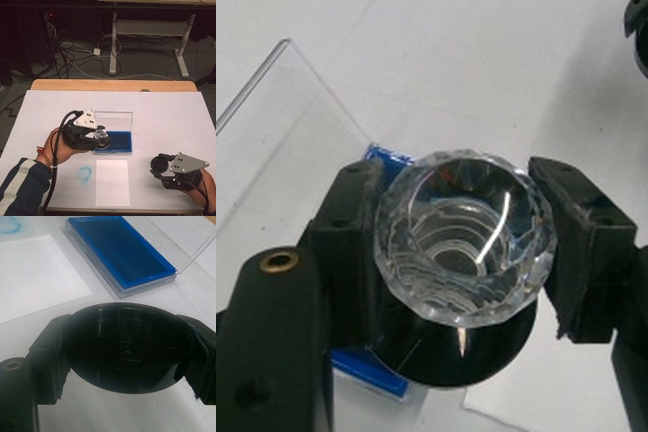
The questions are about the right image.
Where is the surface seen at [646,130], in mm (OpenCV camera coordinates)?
(145, -58, 286)

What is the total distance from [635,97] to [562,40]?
0.075m

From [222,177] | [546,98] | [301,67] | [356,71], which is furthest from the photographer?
[356,71]

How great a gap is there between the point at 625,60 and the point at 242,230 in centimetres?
29.8

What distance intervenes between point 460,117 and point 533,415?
0.647ft

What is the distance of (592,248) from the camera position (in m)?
0.077

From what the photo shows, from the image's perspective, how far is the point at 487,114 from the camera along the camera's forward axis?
11.98 inches

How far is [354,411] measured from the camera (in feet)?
0.722

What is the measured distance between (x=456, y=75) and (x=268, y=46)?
0.163 m

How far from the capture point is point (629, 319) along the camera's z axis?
7.7 centimetres

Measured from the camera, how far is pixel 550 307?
238 mm

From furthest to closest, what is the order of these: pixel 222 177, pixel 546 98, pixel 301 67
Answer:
pixel 546 98, pixel 301 67, pixel 222 177

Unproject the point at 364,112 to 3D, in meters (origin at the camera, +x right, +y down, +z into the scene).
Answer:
(-0.050, -0.076, 0.315)

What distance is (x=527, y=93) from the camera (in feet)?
1.018

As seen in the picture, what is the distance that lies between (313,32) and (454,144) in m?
0.170

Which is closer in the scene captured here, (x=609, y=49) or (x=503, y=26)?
(x=609, y=49)

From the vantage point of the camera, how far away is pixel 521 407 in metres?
0.214

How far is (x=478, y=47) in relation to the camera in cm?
33.6

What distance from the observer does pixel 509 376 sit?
222mm

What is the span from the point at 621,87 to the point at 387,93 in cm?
17.0

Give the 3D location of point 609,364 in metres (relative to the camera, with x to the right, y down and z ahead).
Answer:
(0.093, 0.078, 0.221)

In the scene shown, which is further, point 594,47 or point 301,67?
point 594,47
